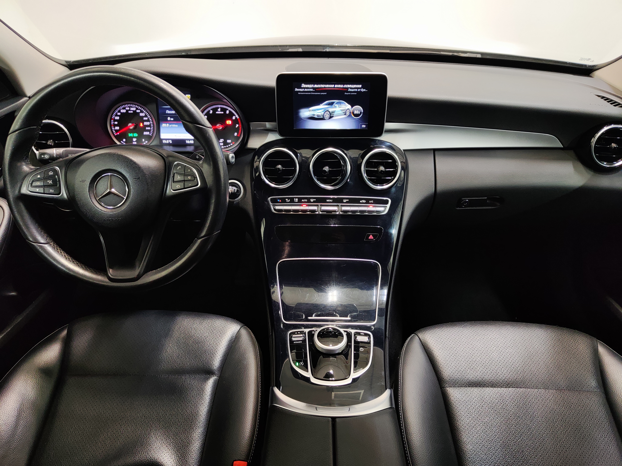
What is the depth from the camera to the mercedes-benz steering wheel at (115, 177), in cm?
73.7
